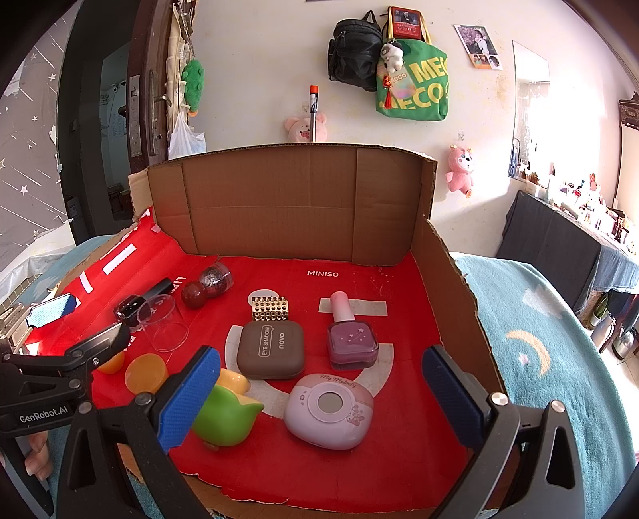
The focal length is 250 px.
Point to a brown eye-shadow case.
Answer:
(271, 349)

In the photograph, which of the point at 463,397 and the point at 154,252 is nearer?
the point at 463,397

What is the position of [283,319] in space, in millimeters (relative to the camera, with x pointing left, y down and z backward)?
(30, 34, -195)

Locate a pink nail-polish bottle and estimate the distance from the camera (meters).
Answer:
(351, 337), 0.171 meters

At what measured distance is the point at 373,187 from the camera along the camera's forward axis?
233 mm

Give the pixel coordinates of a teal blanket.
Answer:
[539,339]

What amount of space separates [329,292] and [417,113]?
95.3cm

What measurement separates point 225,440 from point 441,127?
1.275 metres

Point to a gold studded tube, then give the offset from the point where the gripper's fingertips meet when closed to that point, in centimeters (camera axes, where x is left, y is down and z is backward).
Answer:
[271, 308], offset (4.0, -1.2, -6.4)

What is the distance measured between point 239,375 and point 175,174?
26.0 centimetres

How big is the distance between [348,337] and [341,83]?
1137mm

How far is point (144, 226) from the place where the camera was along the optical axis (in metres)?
0.265

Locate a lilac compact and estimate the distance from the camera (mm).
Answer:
[329,411], 118 mm

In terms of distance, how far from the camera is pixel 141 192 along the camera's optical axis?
249mm

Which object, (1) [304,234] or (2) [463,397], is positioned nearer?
(2) [463,397]

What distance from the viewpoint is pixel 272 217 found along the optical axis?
26.9cm

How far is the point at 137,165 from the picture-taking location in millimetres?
455

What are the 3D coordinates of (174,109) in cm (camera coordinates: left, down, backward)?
(49.8, -57.4, -57.7)

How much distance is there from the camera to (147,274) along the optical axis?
246 millimetres

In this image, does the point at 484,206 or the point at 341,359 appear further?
the point at 484,206

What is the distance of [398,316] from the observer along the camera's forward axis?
215mm

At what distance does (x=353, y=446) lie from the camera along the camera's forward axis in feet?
0.364
